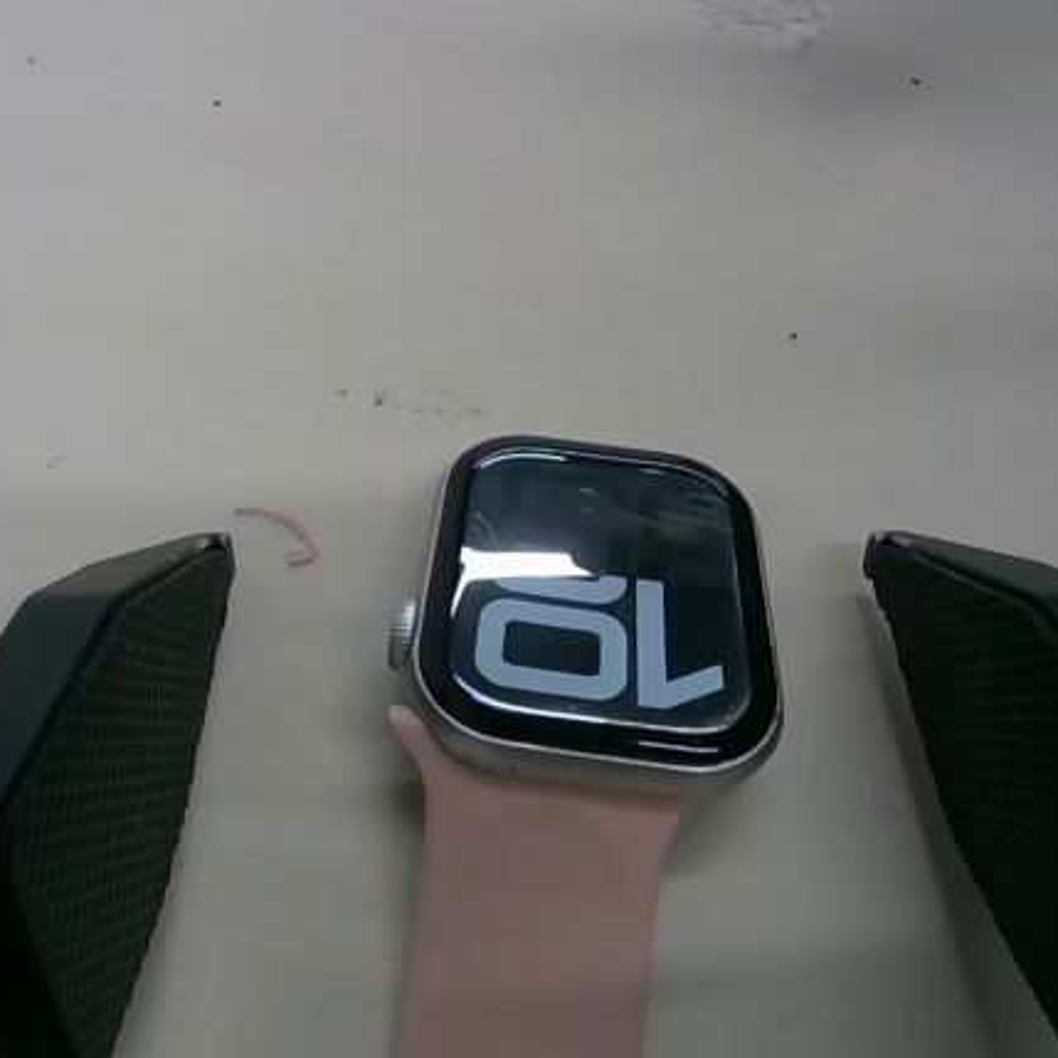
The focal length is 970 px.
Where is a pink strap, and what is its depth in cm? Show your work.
Location: (538, 874)
Edge pixels: (420, 884), (657, 884)
Size in the image = 657 - 420 = 237 px
True size ~ 2.2 cm
Depth = focal length * true size / size in the image = 970 * 2.2 / 237 = 9.0 cm
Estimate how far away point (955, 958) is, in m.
0.089
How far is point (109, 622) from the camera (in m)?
0.071
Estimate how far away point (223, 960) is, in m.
0.086
